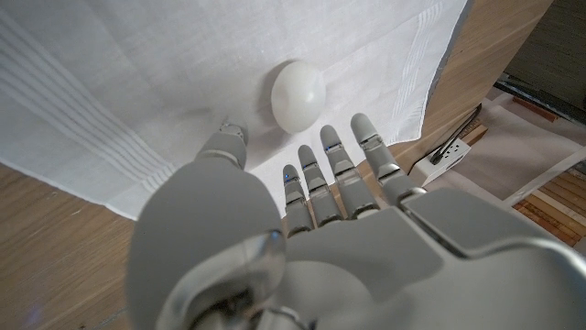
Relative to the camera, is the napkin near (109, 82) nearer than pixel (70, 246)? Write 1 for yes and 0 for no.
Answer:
1
